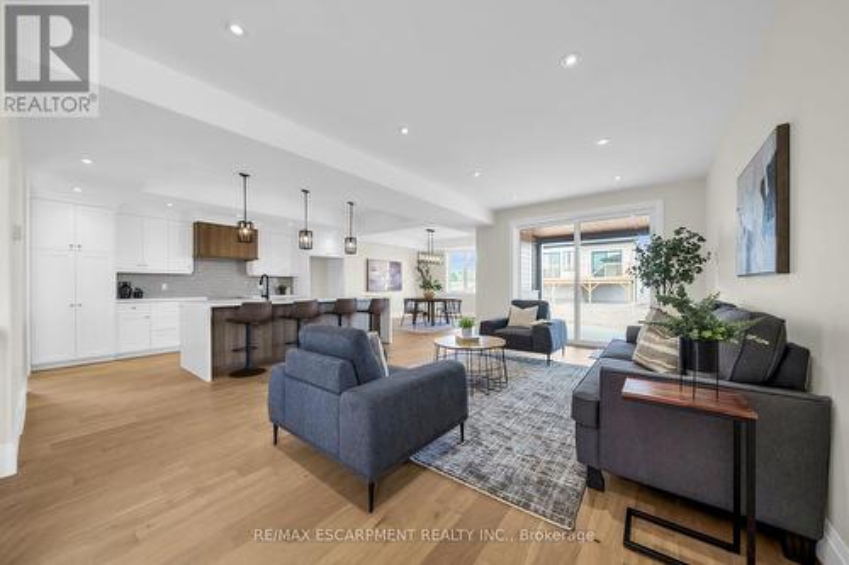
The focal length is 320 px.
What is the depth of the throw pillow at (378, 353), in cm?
222.5
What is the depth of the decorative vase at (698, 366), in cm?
139.0
